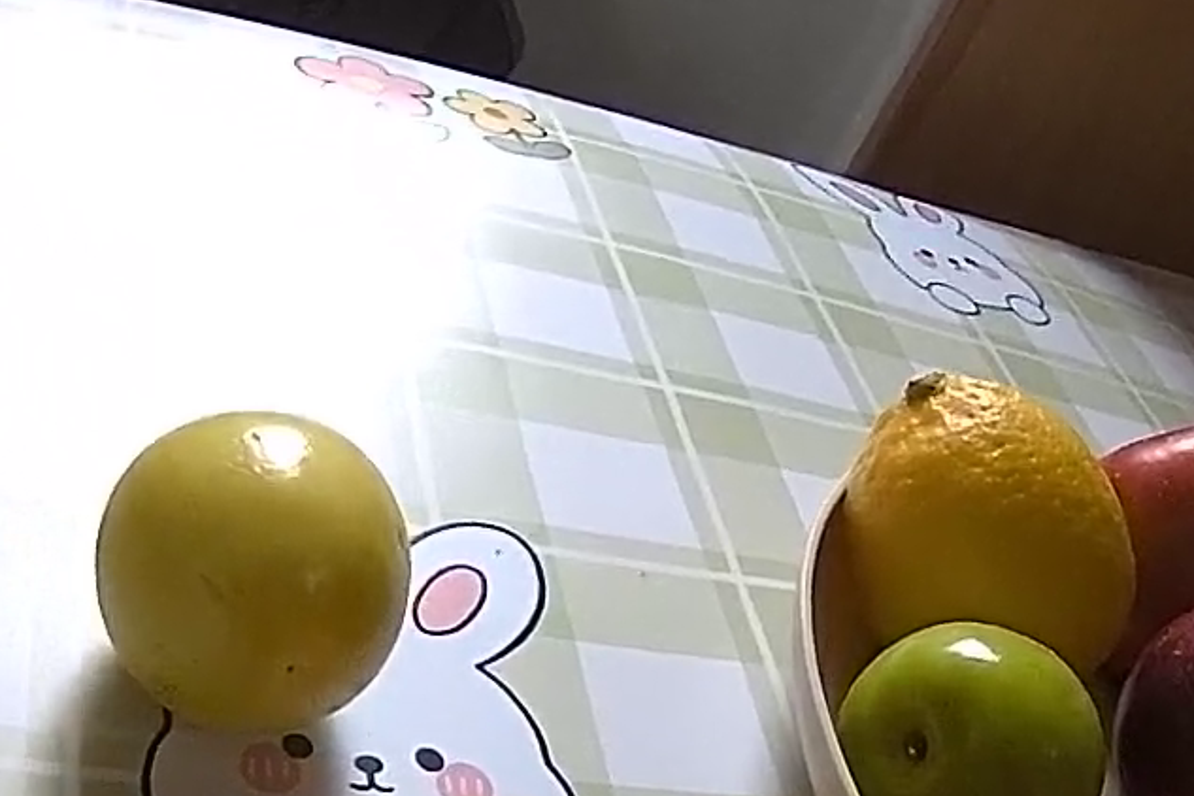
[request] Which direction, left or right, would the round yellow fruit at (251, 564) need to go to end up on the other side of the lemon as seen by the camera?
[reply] right
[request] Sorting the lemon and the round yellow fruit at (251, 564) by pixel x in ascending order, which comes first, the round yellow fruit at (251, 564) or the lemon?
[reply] the round yellow fruit
